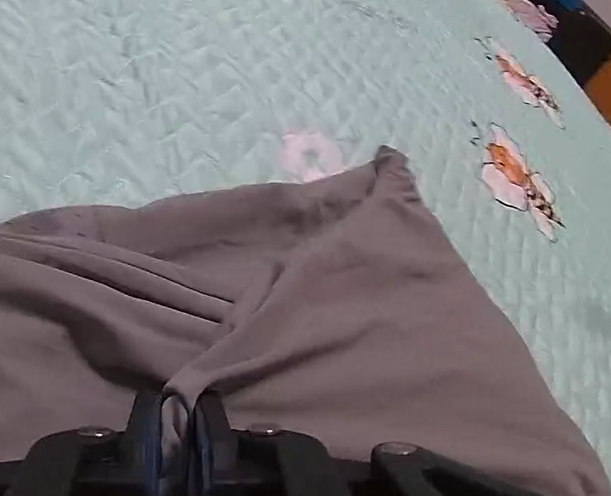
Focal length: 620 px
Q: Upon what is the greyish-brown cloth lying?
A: A mint-green quilted cover
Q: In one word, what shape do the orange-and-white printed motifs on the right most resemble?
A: Flowers
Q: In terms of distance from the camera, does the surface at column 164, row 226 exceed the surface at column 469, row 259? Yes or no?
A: No.
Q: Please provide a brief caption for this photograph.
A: Robot gripper handling rumpled fabric
